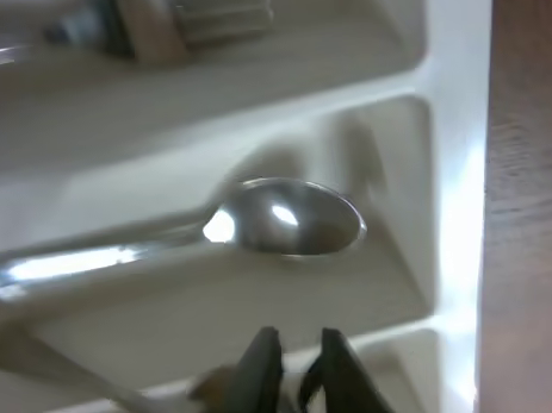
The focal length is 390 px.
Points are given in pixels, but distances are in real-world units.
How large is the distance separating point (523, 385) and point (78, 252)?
306 mm

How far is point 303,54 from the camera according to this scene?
12.1cm

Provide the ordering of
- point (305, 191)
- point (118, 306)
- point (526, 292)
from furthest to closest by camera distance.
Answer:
point (526, 292) → point (118, 306) → point (305, 191)

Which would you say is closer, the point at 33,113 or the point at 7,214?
the point at 33,113

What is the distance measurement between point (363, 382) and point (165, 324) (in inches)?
5.25

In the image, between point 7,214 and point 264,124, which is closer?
point 264,124

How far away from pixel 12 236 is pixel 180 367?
94 millimetres

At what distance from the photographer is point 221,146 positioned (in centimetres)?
16.0

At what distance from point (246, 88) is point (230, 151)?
0.164ft

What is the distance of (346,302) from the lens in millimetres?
166

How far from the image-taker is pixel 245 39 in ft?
0.446

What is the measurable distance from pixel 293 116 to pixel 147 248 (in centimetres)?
10.7

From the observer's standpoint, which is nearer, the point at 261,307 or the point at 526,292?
the point at 261,307

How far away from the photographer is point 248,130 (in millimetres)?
111

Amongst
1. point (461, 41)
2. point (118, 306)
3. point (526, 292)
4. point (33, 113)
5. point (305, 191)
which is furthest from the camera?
point (526, 292)

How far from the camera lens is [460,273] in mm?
144

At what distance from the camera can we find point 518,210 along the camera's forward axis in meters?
0.193

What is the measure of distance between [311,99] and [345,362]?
0.069 m

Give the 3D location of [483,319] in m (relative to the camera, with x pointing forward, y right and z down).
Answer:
(0.232, 0.129, 0.070)

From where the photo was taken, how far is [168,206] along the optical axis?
172mm

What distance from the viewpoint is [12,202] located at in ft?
0.547

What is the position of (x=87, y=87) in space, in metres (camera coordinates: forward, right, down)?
(0.136, -0.065, -0.041)

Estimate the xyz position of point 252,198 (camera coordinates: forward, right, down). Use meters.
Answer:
(0.168, -0.010, -0.004)
